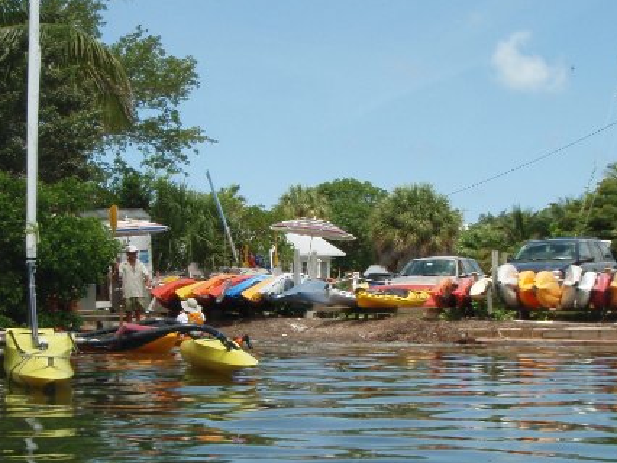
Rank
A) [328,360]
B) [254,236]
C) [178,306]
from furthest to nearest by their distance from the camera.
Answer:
[254,236], [178,306], [328,360]

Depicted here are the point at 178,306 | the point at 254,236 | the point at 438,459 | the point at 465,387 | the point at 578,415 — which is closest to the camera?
the point at 438,459

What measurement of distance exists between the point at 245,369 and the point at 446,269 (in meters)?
14.2

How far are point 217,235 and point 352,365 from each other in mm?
27110

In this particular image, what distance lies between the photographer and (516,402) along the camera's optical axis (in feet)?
37.9

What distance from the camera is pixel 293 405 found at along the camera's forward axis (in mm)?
11432

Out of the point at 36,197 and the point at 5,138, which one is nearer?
the point at 36,197

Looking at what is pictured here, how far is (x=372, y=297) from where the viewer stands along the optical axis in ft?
88.0

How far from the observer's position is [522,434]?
9141 mm

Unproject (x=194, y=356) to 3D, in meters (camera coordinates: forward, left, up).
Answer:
(15.27, 1.48, -1.63)

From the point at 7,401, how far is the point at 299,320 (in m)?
15.2

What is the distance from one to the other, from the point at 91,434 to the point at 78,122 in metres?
15.7

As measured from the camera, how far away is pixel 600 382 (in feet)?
44.9

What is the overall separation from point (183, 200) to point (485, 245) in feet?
66.8

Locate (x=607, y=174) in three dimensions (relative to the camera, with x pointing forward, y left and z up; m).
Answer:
(56.64, -14.27, 2.71)

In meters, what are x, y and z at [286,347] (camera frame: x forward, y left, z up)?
(22.06, 0.42, -2.19)

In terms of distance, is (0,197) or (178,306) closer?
(0,197)

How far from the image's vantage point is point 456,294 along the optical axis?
990 inches

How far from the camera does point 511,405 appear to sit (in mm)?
11274

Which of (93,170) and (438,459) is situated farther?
(93,170)

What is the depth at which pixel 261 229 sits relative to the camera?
50464 millimetres

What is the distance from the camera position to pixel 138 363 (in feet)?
58.2

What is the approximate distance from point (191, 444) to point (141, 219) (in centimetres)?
2927
